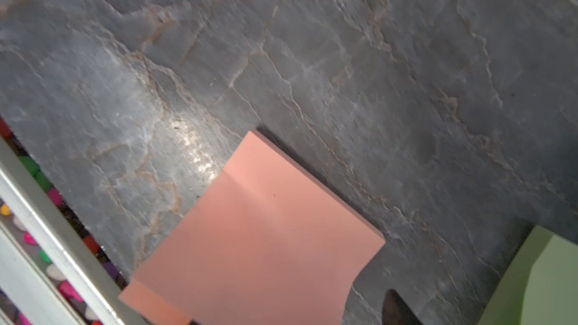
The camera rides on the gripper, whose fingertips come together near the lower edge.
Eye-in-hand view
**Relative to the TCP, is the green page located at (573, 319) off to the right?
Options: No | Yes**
Yes

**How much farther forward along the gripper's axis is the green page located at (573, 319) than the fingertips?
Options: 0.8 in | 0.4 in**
0.8 in

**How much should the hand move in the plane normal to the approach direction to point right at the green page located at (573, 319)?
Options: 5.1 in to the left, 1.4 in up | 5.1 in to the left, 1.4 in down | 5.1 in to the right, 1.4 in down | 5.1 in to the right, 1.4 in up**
5.1 in to the right, 1.4 in down

